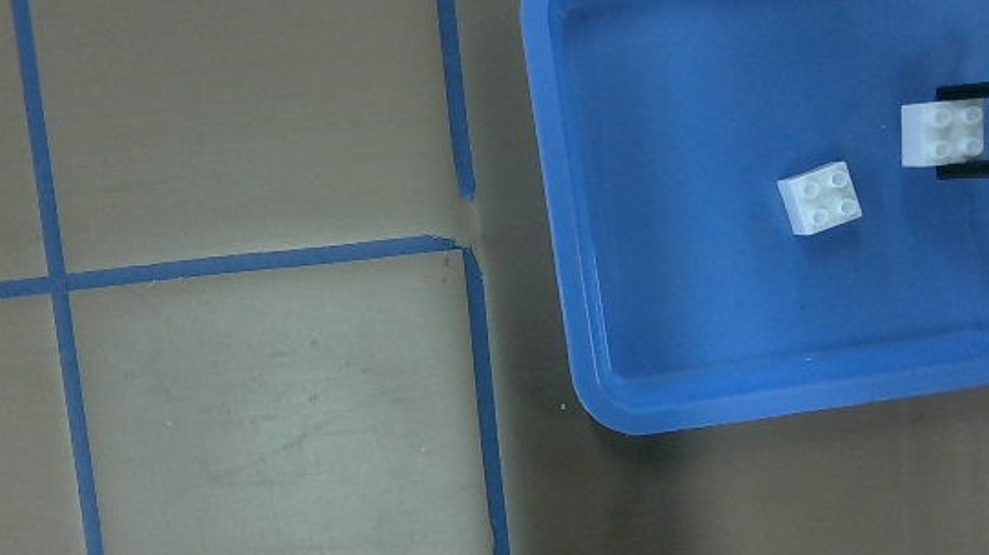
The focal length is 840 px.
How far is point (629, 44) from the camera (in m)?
0.47
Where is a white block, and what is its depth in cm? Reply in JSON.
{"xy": [820, 197], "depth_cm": 45.8}
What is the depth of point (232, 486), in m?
0.50
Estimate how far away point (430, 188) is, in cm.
48.2
